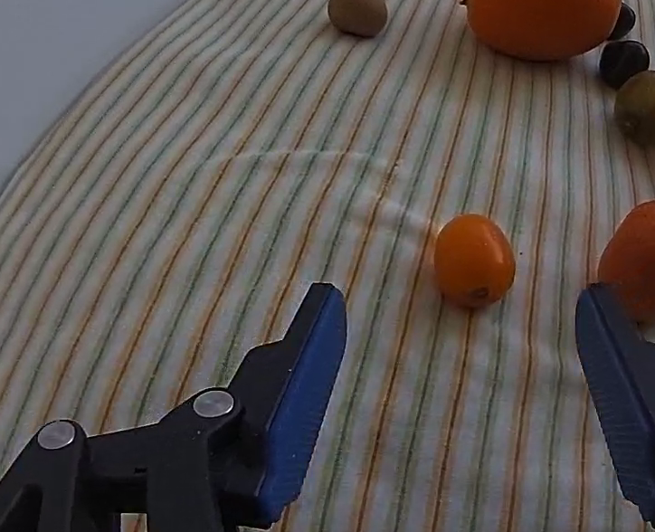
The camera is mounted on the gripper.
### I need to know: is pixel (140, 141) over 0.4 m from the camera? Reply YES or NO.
NO

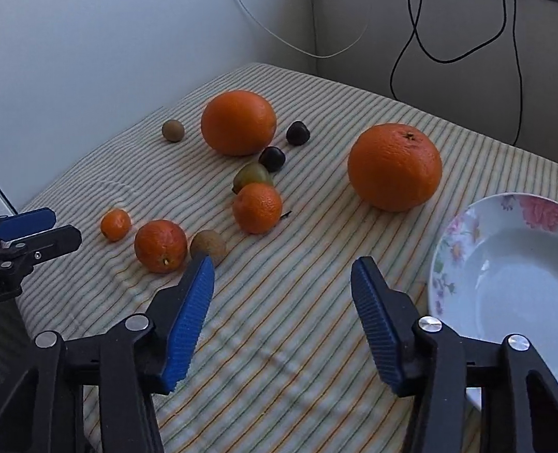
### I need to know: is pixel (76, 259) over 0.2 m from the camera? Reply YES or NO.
YES

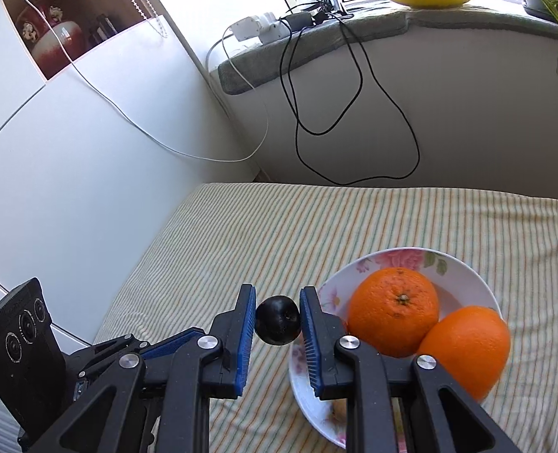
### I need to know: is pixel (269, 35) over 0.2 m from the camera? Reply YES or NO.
YES

